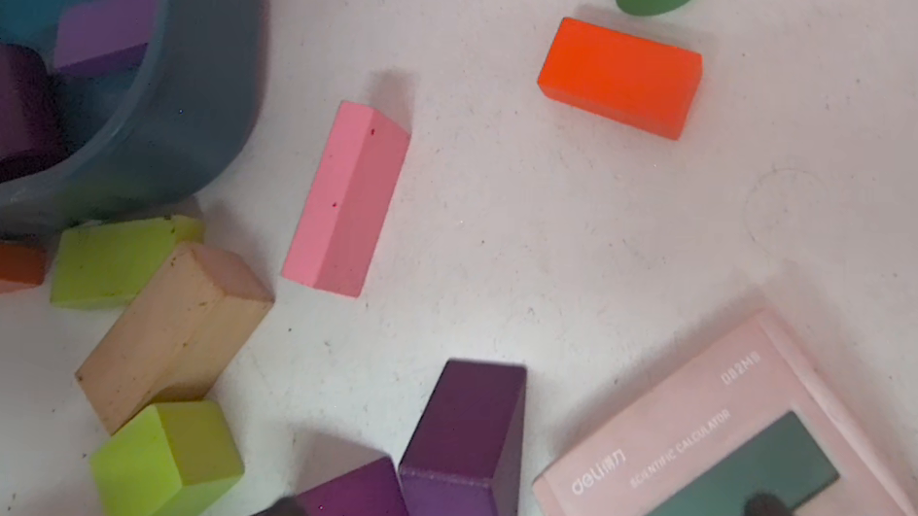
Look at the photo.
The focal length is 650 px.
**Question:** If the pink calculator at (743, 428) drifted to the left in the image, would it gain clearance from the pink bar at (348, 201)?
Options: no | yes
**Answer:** no

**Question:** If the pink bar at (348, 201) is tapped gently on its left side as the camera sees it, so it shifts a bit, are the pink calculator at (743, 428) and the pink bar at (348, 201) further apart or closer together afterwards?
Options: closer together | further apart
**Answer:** closer together

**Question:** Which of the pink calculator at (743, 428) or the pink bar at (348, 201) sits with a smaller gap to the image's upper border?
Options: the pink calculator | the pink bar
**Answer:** the pink bar

